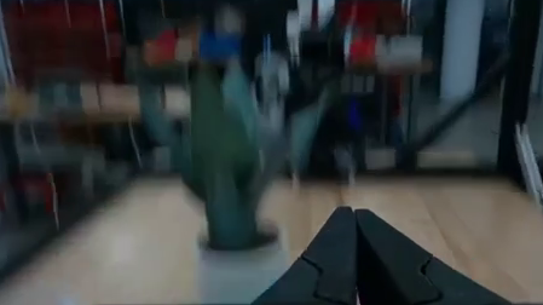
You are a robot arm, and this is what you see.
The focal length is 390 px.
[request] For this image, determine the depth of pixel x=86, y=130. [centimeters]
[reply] 332.7 cm from the camera.
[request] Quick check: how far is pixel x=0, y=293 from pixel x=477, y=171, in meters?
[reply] I'd say 0.776 m.
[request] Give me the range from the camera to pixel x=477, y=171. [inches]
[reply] It's about 29.6 in away.
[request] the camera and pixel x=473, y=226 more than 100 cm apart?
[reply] No
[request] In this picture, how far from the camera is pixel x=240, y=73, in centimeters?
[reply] That's 42.1 cm.
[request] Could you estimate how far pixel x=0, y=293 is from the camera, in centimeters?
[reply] 44.8 cm or so.
